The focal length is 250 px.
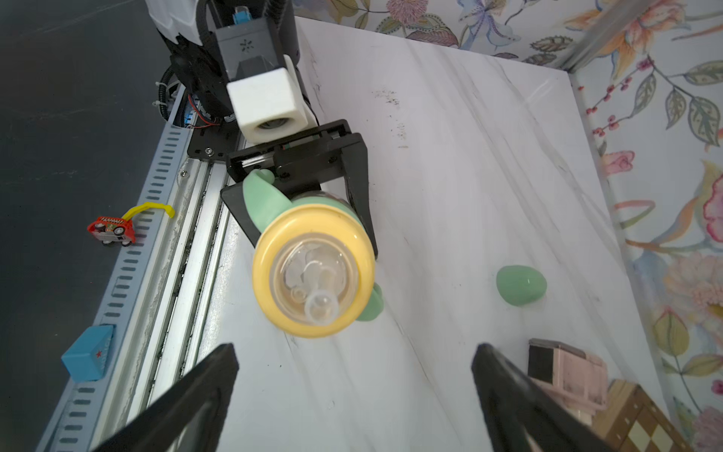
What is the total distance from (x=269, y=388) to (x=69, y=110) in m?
0.507

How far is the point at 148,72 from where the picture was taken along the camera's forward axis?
0.443 metres

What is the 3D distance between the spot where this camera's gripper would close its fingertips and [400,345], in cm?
30.2

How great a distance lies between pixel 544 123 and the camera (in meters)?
0.551

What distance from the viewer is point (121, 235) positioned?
32.9cm

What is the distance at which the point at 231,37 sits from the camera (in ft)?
0.386

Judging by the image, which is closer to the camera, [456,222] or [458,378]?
[458,378]

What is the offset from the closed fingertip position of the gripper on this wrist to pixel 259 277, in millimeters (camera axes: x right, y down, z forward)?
(-40, -27, 12)

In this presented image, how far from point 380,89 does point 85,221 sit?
20.55 inches

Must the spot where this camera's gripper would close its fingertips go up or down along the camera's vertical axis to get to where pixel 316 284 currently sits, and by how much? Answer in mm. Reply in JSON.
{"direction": "up", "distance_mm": 24}

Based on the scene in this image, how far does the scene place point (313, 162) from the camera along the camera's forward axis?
19.3 centimetres

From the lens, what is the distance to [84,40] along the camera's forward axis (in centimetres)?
44.5

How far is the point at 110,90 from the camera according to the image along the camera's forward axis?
0.422 m

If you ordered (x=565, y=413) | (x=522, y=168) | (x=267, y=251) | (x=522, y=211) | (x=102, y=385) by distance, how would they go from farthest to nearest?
(x=522, y=168), (x=522, y=211), (x=102, y=385), (x=267, y=251), (x=565, y=413)

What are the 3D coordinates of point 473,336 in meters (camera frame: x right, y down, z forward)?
(0.182, 0.170, 0.383)

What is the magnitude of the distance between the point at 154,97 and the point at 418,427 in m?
0.626

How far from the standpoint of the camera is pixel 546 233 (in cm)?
46.2

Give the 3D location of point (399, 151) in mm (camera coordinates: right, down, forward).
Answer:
(87, -115, 472)

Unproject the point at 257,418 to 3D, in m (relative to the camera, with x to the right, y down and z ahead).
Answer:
(-0.118, 0.232, 0.312)

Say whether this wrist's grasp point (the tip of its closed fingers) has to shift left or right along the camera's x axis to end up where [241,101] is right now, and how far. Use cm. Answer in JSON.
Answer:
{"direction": "left", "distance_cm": 5.2}

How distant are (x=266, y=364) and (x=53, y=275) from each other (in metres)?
0.296

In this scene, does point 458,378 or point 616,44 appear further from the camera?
point 616,44

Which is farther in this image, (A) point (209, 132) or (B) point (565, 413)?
(A) point (209, 132)

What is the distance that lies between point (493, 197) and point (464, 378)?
0.290 meters

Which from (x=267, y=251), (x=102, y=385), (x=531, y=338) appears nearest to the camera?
(x=267, y=251)

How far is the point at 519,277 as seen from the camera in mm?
386

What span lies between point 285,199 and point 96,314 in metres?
0.361
